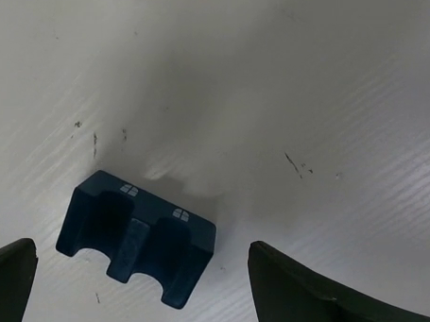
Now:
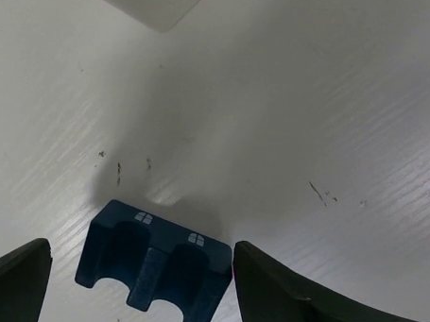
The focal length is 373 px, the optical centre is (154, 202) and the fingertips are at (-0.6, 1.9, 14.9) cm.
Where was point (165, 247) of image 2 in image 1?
[148, 220]
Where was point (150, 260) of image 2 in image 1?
[133, 231]
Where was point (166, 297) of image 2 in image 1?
[146, 271]
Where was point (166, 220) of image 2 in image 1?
[152, 194]
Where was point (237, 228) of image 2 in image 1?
[222, 205]
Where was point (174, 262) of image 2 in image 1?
[155, 235]
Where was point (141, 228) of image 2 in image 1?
[125, 199]
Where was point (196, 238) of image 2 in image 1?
[181, 213]
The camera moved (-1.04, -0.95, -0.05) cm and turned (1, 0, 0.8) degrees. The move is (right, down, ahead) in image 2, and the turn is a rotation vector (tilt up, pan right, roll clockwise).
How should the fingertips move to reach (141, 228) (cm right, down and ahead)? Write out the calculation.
Match in image 1: (125, 199)
Lens distortion: small
With the camera's turn undone = (125, 199) rotated by (-1, 0, -0.8) degrees = (125, 206)
Disparity in y = 206 - 228 = -22 px
Pixels from centre = 206 - 202 = 4 px
Depth = (focal length * move down - pixels from centre * move ahead) / disparity = (373 * (-0.95) - 4 * (-0.05)) / (-22) = (-354.35 - (-0.2)) / (-22) = -354.15 / (-22) = 16.1 cm
Right of the camera = (x - centre x) * depth / focal length = (141 - 154) * 16.1 / 373 = -0.6 cm
Down from the camera = (y - centre y) * depth / focal length = (228 - 202) * 16.1 / 373 = 1.1 cm
From the fingertips = (right, down, depth) - fingertips = (-0.6, 1.1, 16.1) - (-0.6, 1.9, 14.9) = (0.0, -0.8, 1.2) cm
Between the fingers? maybe
